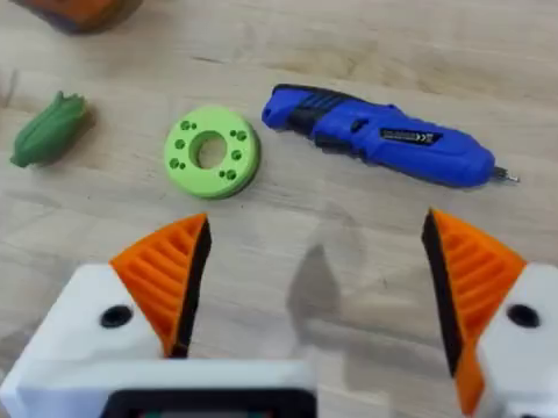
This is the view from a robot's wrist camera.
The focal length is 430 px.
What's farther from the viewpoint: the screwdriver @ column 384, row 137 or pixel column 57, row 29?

pixel column 57, row 29

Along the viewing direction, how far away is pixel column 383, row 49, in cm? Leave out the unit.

40.7

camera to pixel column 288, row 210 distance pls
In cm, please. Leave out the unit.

40.0

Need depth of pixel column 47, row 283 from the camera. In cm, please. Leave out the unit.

43.8

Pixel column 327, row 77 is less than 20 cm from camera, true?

no

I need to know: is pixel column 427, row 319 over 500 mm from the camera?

no

